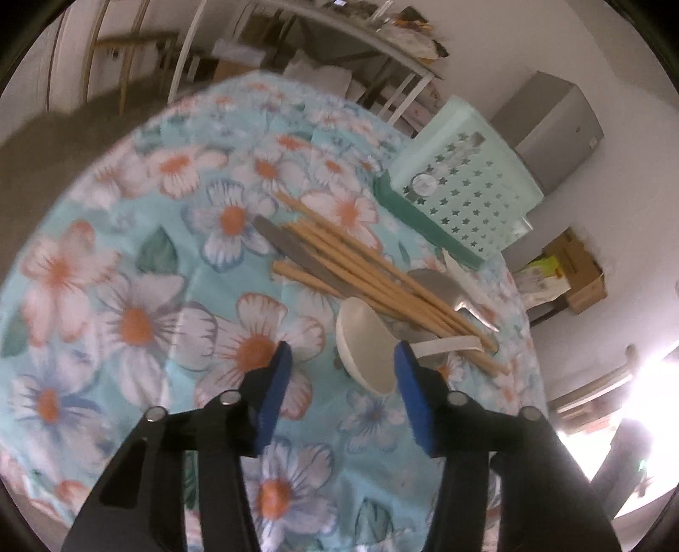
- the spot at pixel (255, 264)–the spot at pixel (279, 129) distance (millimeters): 188
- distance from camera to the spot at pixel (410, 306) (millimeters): 188
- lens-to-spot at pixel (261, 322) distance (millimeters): 130
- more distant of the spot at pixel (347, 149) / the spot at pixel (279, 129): spot at pixel (347, 149)
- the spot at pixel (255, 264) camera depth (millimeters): 144
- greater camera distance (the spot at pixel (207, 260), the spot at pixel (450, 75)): spot at pixel (450, 75)
